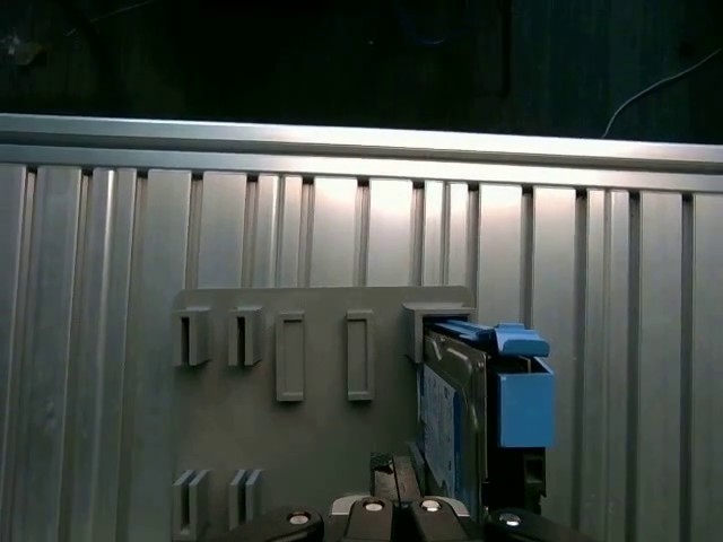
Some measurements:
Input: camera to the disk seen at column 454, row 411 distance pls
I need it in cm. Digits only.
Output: 20.2
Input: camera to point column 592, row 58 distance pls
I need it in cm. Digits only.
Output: 114.3
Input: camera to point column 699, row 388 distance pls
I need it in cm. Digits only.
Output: 31.9
